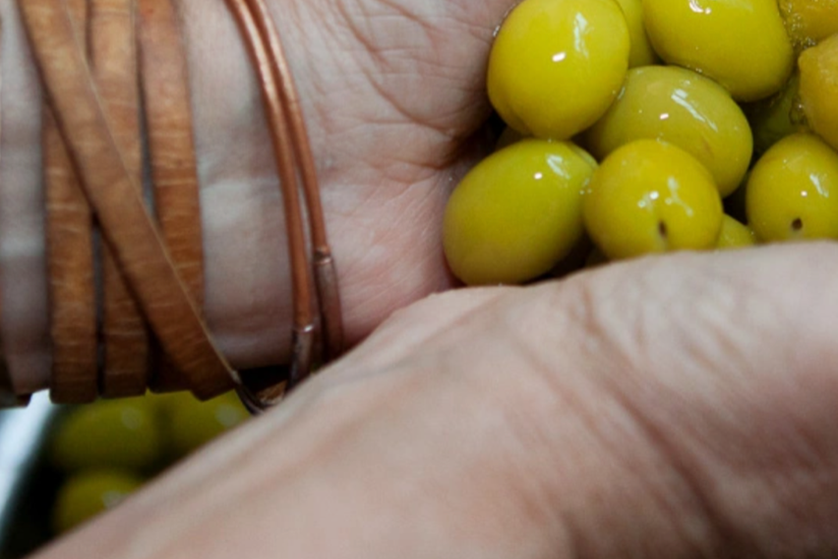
the depth at the yellow olive @ 679,121?
The camera is 14.3 inches from the yellow olive @ 679,121.
the depth at the spot at pixel 181,187?
The camera is 14.5 inches from the spot at pixel 181,187.
the depth at the spot at pixel 772,341?
The camera is 12.6 inches from the spot at pixel 772,341.
the depth at the spot at pixel 25,186?
The camera is 14.4 inches from the spot at pixel 25,186.
